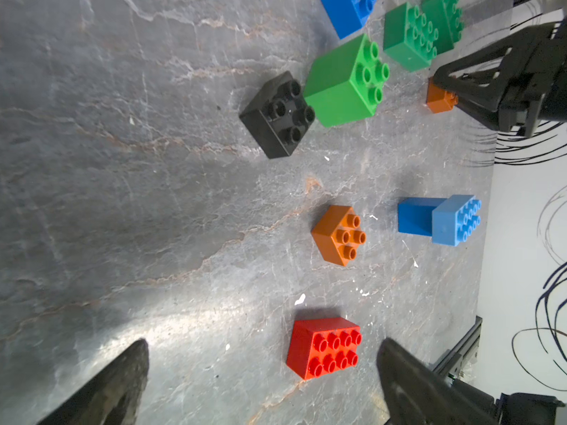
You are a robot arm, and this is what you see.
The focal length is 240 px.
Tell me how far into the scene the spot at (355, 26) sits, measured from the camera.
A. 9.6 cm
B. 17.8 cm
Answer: B
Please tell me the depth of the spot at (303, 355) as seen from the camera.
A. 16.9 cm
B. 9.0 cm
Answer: A
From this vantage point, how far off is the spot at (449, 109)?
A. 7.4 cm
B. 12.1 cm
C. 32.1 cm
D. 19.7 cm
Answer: C
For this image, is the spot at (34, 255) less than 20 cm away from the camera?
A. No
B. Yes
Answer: B
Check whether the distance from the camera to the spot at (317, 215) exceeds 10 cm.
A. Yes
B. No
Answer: A
